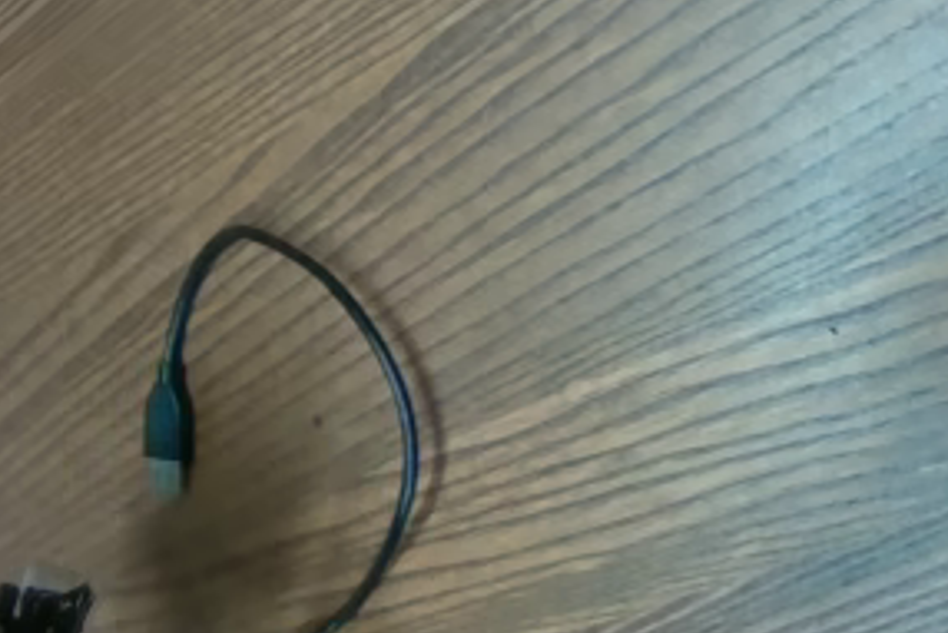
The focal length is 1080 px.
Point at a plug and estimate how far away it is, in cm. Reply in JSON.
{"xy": [170, 412], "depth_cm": 40.0}
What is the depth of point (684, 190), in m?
0.317
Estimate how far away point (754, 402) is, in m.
0.313
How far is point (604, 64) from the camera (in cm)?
32.3
